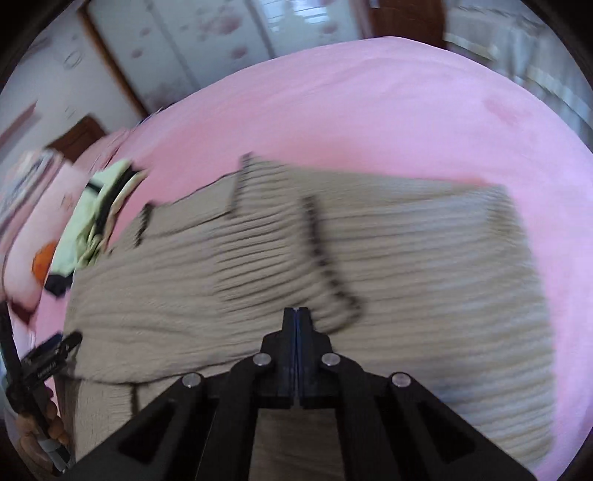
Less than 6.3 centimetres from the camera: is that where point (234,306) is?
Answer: nope
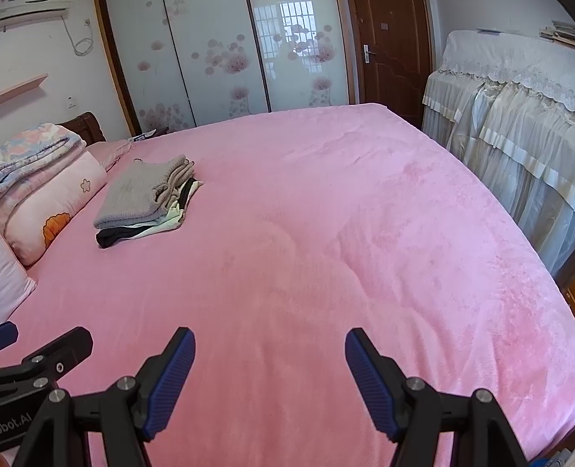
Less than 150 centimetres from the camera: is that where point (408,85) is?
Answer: nope
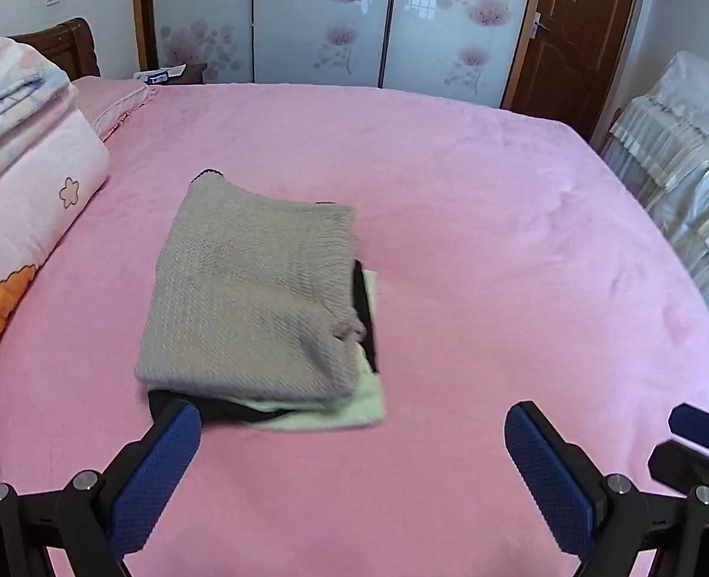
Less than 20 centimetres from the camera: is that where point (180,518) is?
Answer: nope
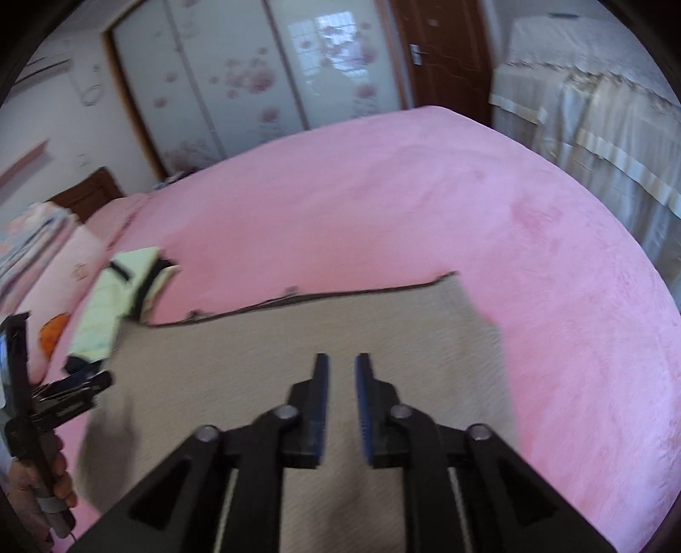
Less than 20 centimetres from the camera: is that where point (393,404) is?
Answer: yep
